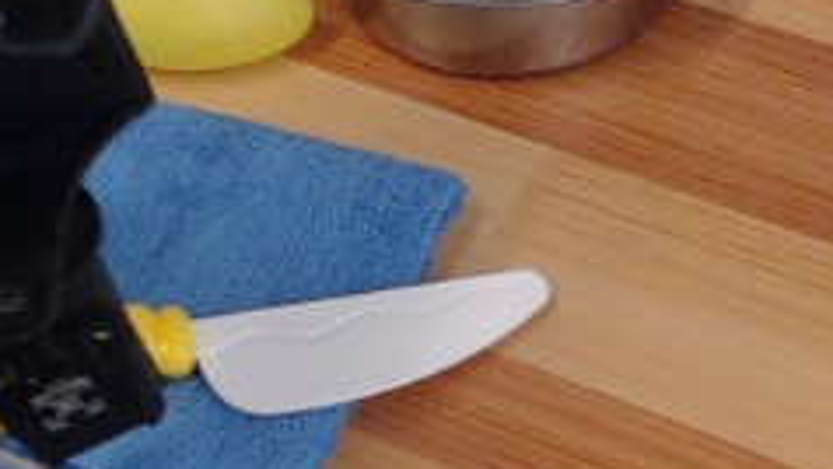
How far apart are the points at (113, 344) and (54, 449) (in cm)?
3.4
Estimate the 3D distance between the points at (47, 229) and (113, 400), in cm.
5.5
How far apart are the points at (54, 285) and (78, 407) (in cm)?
3.9
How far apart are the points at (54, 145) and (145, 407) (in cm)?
6.3
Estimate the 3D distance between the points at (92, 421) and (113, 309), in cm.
4.2
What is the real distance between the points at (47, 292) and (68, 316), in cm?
0.6
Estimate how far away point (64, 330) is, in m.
0.371
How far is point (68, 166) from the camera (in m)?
0.370
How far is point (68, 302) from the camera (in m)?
0.370
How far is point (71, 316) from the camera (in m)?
0.369
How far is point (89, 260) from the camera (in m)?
0.379
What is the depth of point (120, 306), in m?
0.383
